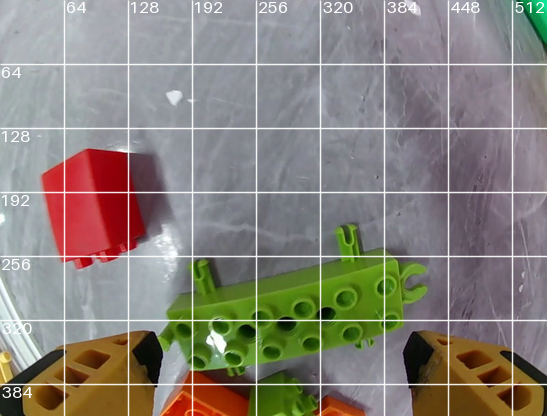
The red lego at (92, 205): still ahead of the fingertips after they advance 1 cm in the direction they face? yes
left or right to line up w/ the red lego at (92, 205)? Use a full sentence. In this image, the red lego at (92, 205) sits on the gripper's left.
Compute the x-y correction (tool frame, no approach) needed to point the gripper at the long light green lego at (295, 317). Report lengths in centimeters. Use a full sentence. The end effector points straight at the long light green lego at (295, 317) after shifting 0.3 cm to the right and 0.3 cm up.
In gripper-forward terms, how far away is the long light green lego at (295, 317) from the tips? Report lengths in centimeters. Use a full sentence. In the pointing direction, the distance still to close between the jaws and the long light green lego at (295, 317) is 1.4 cm.
